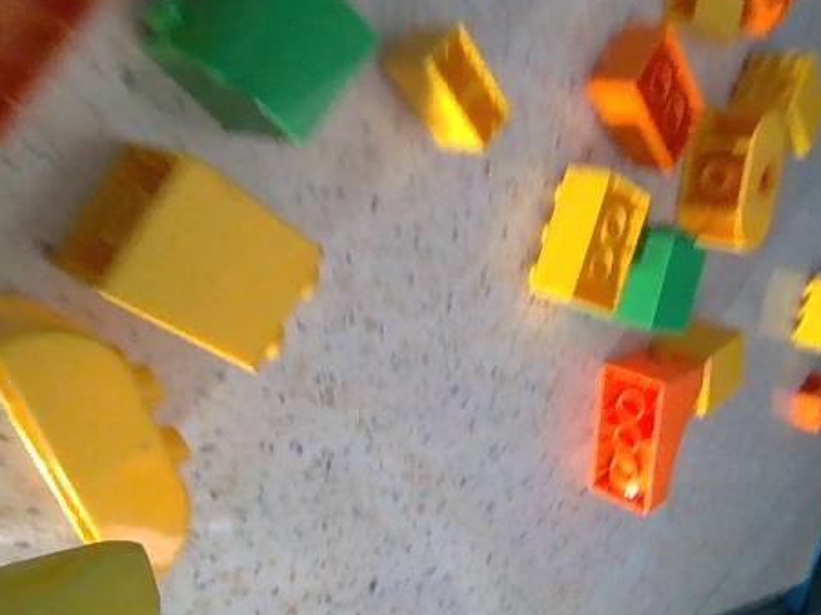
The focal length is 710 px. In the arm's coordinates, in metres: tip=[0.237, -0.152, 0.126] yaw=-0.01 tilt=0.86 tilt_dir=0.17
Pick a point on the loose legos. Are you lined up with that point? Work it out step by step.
Loose legos: pixel (630, 432)
Spot straight below the gripper: (133, 359)
Gap right in the picture ~ 0.198 m
Gap up in the picture ~ -0.092 m
Picture right, in the arm's axes = (cos(yaw), sin(yaw)) = (cos(-0.01), sin(-0.01)) = (1.000, -0.010)
Picture up, in the arm's axes = (-sin(yaw), cos(yaw)) = (0.010, 1.000)
Move = gap right * picture right + gap up * picture up = 0.198 * (1.000, -0.010) + (-0.092) * (0.010, 1.000) = (0.197, -0.094) m
New position = tip + move = (0.237, -0.152) + (0.197, -0.094) = (0.434, -0.246) m
Distance to move = sqrt(0.197**2 + (-0.094)**2) = 0.218 m
Lined up (within 0.02 m)? 0.218 >= 0.02, so no
